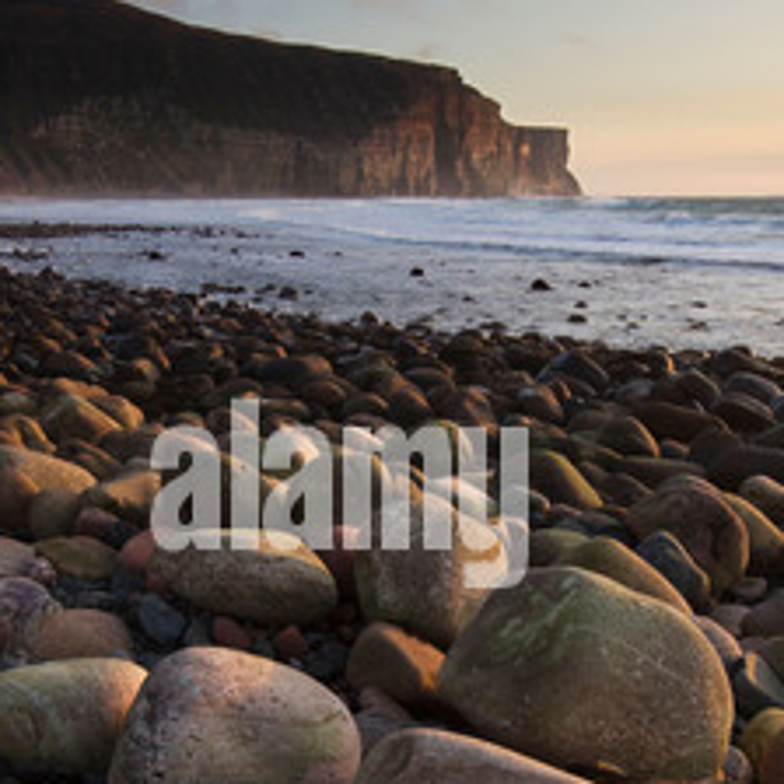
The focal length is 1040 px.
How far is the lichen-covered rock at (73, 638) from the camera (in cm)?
311.4
